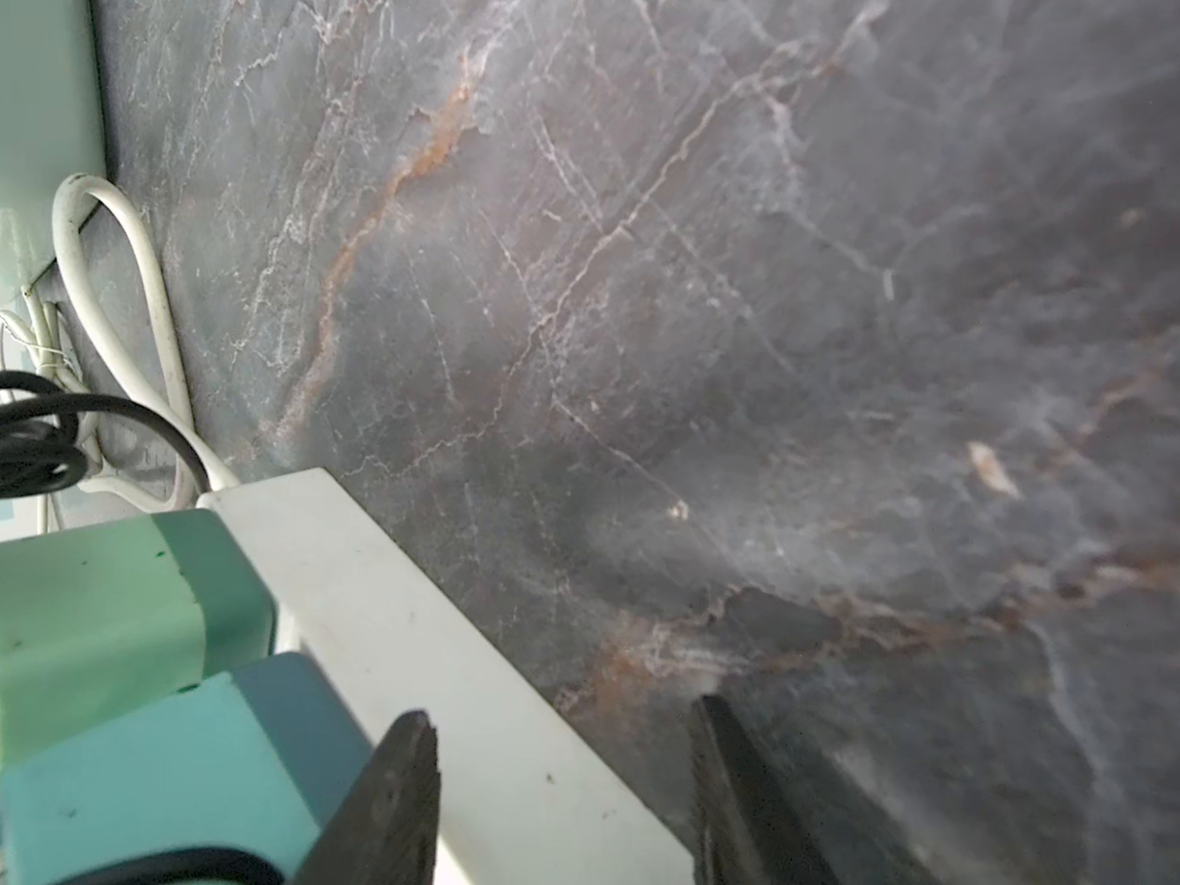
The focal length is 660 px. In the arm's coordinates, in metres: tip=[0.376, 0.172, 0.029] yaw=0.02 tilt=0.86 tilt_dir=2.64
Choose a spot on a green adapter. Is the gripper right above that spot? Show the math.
Green adapter: pixel (112, 614)
Spot straight below the gripper: (644, 713)
Gap right in the image ≈ -0.087 m
Gap up in the image ≈ 0.007 m
Image right, in the arm's axes = (cos(yaw), sin(yaw)) = (cos(0.02), sin(0.02)) = (1.000, 0.020)
Image up, in the arm's axes = (-sin(yaw), cos(yaw)) = (-0.020, 1.000)
Move = gap right · image right + gap up · image up = -0.087 · (1.000, 0.020) + 0.007 · (-0.020, 1.000) = (-0.087, 0.005) m
Goal = tip + move = (0.376, 0.172) + (-0.087, 0.005) = (0.289, 0.177) m
Distance to move = √((-0.087)² + 0.005²) = 0.087 m
Lined up (within 0.02 m)? 0.087 ≥ 0.02, so no
